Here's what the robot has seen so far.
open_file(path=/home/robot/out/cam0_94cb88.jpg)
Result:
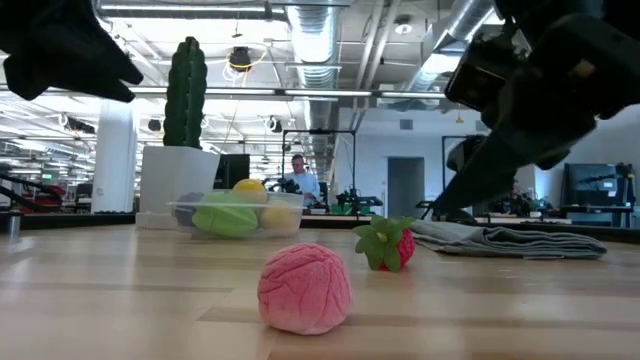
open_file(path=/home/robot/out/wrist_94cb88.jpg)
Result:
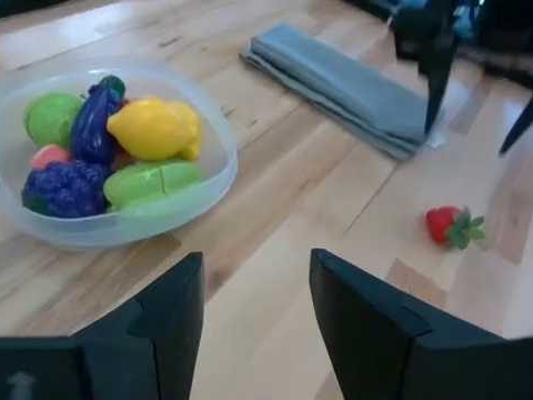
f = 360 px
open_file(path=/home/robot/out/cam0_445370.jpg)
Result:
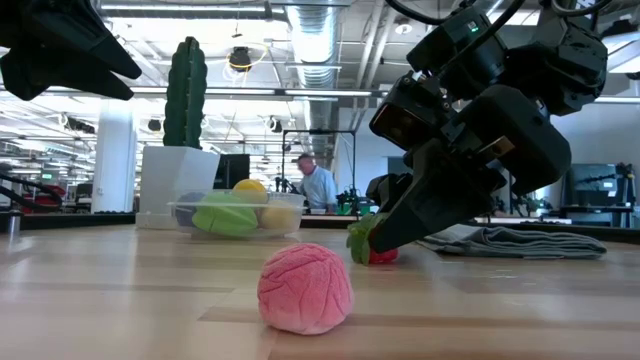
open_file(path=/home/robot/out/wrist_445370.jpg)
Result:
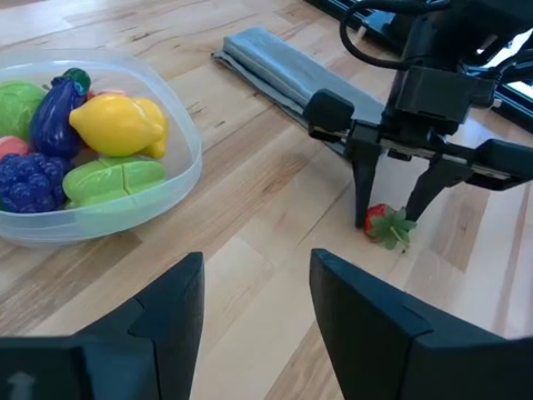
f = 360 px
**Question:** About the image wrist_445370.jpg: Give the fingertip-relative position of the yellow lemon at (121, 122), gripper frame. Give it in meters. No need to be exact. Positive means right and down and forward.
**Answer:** (-0.08, -0.02, 0.15)

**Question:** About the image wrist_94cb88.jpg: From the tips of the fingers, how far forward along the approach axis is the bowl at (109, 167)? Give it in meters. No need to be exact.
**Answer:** 0.16

